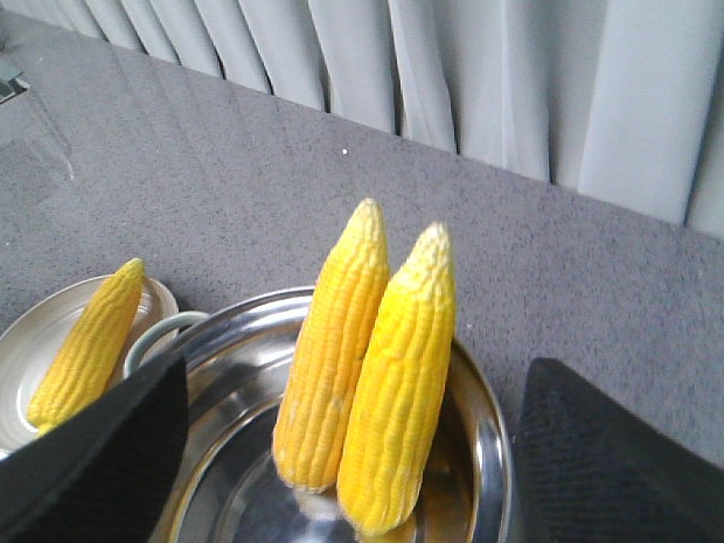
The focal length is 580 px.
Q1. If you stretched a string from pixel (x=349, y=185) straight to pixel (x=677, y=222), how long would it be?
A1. 13.4 inches.

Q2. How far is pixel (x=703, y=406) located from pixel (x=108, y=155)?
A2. 30.9 inches.

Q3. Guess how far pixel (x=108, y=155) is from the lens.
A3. 32.8 inches.

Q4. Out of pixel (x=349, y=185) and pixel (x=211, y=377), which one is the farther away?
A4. Pixel (x=349, y=185).

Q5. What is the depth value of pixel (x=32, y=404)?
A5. 19.3 inches.

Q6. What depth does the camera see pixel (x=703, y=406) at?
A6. 16.4 inches.

